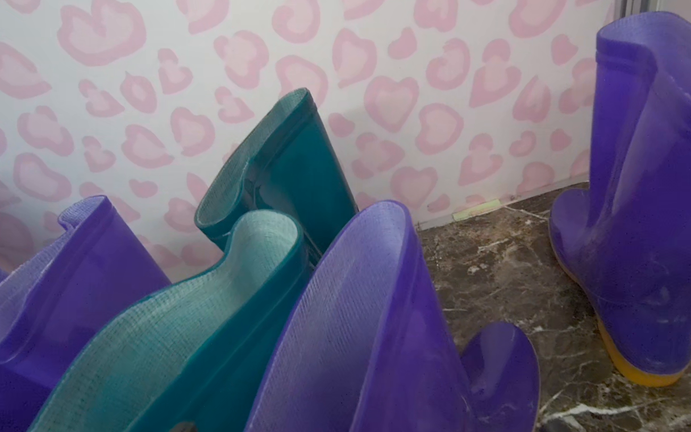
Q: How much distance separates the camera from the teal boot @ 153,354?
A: Close to 16.3 centimeters.
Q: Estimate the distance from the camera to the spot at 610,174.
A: Roughly 30.5 centimeters from the viewpoint.
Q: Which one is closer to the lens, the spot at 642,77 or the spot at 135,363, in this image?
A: The spot at 135,363 is closer to the camera.
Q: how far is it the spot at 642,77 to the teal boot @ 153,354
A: About 31.8 centimeters, straight-line.
